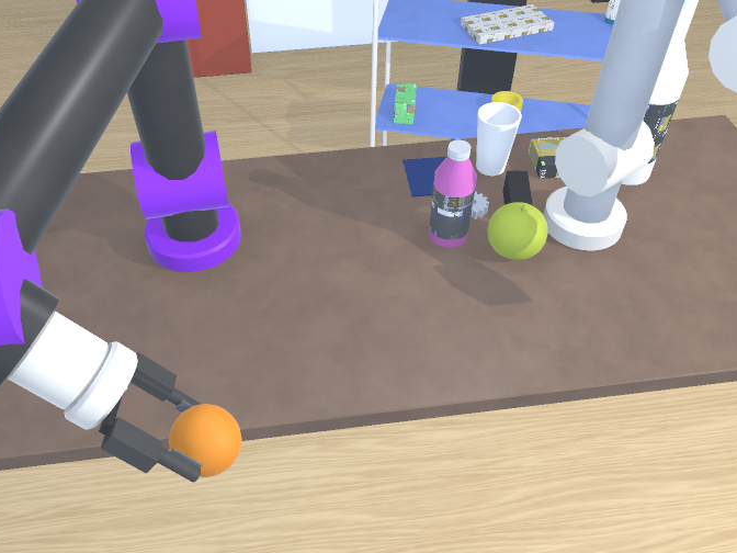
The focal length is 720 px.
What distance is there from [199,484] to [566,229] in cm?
120.9

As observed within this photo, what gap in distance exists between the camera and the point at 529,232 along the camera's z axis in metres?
1.01

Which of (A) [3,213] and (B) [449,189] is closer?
(A) [3,213]

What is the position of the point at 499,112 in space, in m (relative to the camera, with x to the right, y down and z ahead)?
(0.209, -0.262, 1.167)

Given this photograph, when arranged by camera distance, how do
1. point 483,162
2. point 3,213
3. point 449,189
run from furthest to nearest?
point 483,162, point 449,189, point 3,213

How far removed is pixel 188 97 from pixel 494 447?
4.506 feet

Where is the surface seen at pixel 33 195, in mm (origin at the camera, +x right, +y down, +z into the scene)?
(-261, -63, 553)

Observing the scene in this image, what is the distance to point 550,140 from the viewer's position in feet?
3.98

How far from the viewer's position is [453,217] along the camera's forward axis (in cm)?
103.5

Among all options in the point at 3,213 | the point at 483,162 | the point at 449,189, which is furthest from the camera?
the point at 483,162

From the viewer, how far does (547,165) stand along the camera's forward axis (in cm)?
117.1

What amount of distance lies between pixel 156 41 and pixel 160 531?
1360 mm

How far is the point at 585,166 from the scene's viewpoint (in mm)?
989

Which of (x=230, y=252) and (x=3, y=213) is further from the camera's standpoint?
(x=230, y=252)

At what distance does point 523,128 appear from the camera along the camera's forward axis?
2.35 metres

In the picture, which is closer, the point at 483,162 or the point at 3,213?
the point at 3,213

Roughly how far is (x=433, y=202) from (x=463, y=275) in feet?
0.37

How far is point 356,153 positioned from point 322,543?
3.248 ft

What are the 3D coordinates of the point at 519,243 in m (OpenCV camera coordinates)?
(0.208, -0.046, 1.010)

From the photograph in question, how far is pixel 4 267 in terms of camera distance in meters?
0.49

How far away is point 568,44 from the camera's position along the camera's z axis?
209.8cm

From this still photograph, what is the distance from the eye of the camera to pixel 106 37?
25.69 inches

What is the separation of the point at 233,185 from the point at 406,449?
3.311 ft
